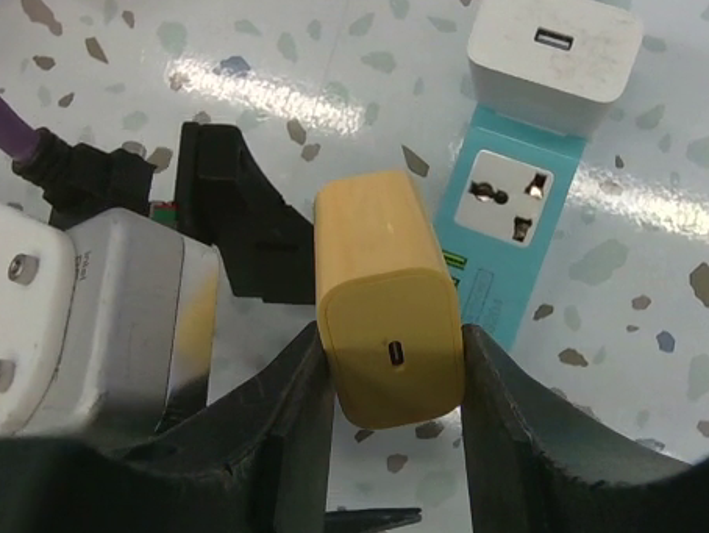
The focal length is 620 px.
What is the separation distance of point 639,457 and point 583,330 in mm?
218

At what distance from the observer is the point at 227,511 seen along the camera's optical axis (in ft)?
0.201

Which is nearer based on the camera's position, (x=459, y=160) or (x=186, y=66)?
(x=459, y=160)

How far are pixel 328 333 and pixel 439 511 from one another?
0.205 metres

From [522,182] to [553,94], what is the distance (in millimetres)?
54

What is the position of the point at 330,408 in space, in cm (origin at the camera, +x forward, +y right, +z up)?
(13.4, -0.5, -3.1)

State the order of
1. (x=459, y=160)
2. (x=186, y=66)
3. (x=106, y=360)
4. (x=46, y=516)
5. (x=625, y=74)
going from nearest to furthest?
(x=46, y=516), (x=106, y=360), (x=625, y=74), (x=459, y=160), (x=186, y=66)

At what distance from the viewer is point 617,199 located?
272 mm

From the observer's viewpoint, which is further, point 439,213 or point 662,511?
point 439,213

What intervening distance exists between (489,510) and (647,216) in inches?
8.42

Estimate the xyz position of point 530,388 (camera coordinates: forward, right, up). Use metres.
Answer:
(0.099, 0.029, -0.020)

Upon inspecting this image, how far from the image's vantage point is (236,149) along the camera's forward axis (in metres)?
0.193

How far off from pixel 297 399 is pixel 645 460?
5.2 centimetres

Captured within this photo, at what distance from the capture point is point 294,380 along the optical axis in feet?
0.349

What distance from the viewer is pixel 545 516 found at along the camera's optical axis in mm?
59

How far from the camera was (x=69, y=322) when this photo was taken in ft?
0.351

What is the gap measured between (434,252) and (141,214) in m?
0.059

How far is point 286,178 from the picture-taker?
0.309 metres

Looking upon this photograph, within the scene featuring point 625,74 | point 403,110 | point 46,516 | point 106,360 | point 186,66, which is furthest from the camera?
point 186,66

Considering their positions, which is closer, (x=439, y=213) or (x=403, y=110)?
(x=439, y=213)

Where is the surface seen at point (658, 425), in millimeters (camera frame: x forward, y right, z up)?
(268, 138, -72)

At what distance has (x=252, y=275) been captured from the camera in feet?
0.824

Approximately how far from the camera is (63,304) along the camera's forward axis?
107 mm
